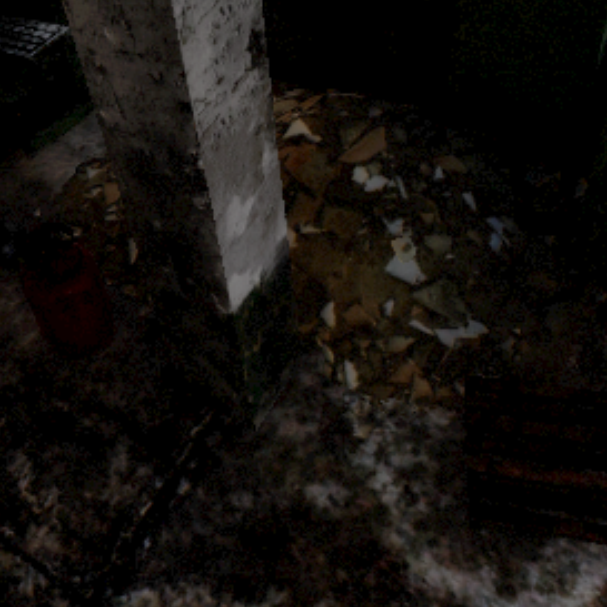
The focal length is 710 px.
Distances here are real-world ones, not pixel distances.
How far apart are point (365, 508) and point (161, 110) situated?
2378 millimetres

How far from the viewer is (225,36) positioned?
256cm

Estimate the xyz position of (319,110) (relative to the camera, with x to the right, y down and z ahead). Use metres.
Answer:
(0.10, -1.44, 5.15)

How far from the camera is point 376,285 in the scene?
4664mm

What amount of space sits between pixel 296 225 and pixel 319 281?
15.4 inches

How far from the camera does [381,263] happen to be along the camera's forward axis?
15.3 ft

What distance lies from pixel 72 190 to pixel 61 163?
1.42ft

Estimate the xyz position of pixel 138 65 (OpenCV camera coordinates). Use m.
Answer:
(-0.62, -0.89, 2.50)

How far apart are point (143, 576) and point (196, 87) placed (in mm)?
2538

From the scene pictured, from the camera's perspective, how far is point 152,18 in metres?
2.29

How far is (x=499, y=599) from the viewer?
12.4ft

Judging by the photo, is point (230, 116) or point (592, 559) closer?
point (230, 116)

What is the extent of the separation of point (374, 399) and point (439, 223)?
1.21m

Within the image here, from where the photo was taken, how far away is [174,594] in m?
3.77

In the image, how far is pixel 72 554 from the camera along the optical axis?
389 centimetres

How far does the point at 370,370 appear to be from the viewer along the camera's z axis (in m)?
4.52

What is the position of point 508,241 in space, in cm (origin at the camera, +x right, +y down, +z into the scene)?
(130, -47, 505)

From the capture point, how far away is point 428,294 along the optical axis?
466 centimetres

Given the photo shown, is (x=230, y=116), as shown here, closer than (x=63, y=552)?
Yes

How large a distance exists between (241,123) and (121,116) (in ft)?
1.66
